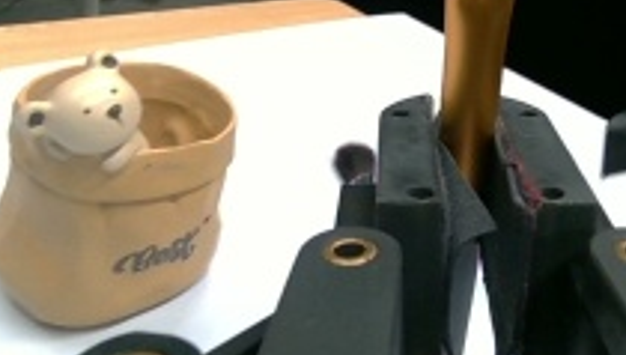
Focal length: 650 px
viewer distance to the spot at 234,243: 31 centimeters.
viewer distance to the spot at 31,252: 24 centimeters.
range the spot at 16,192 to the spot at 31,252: 2 centimeters.
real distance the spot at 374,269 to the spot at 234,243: 25 centimeters.
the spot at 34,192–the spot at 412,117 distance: 17 centimeters.
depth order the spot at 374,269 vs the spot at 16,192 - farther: The spot at 16,192.
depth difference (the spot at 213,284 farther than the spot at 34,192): 6 centimeters.
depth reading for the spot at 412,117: 10 centimeters.
